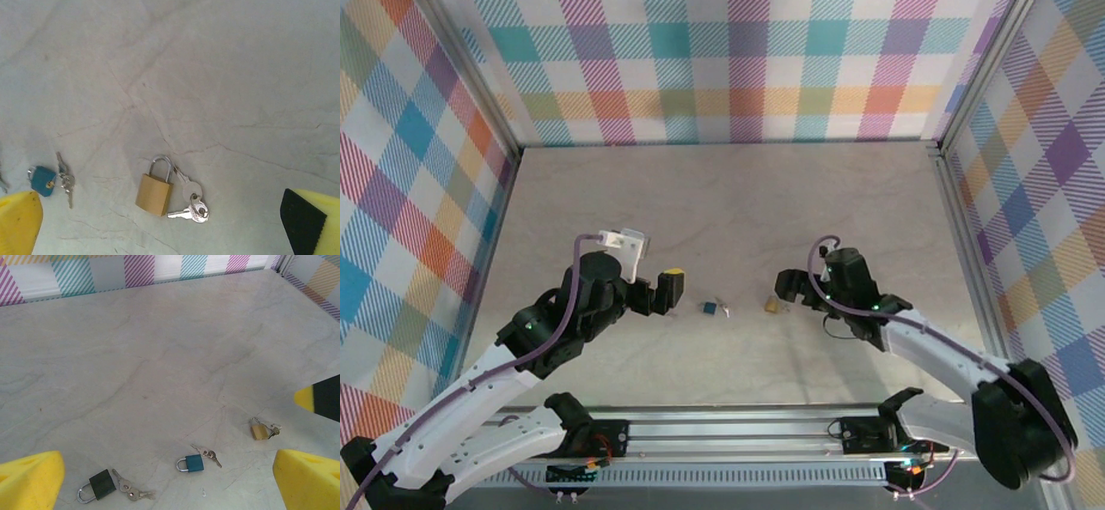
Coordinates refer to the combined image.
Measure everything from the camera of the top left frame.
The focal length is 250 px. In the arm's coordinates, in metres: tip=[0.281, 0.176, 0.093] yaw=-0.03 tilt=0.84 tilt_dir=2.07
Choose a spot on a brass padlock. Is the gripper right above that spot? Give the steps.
Brass padlock: at (153, 194)
Where the gripper would land: (223, 188)
Gap right in the picture ≈ -0.049 m
Gap up in the picture ≈ -0.004 m
Picture right, in the arm's axes = (cos(yaw), sin(yaw)) = (cos(-0.03), sin(-0.03)) = (1.000, -0.030)
Picture up, in the arm's axes = (-sin(yaw), cos(yaw)) = (0.030, 1.000)
Move = gap right × picture right + gap up × picture up = -0.049 × (1.000, -0.030) + (-0.004) × (0.030, 1.000) = (-0.049, -0.003) m
Goal = tip + move = (0.281, 0.176) + (-0.049, -0.003) = (0.232, 0.173) m
Distance to move = √((-0.049)² + (-0.003)²) = 0.049 m
Lined up (within 0.02 m)? 0.049 ≥ 0.02, so no
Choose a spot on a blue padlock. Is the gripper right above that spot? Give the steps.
Blue padlock: at (42, 178)
Where the gripper would land: (223, 188)
Gap right in the picture ≈ -0.179 m
Gap up in the picture ≈ 0.005 m
Picture right, in the arm's axes = (cos(yaw), sin(yaw)) = (cos(-0.03), sin(-0.03)) = (1.000, -0.030)
Picture up, in the arm's axes = (-sin(yaw), cos(yaw)) = (0.030, 1.000)
Move = gap right × picture right + gap up × picture up = -0.179 × (1.000, -0.030) + 0.005 × (0.030, 1.000) = (-0.179, 0.010) m
Goal = tip + move = (0.281, 0.176) + (-0.179, 0.010) = (0.102, 0.186) m
Distance to move = √((-0.179)² + 0.010²) = 0.179 m
Lined up (within 0.02 m)? 0.179 ≥ 0.02, so no
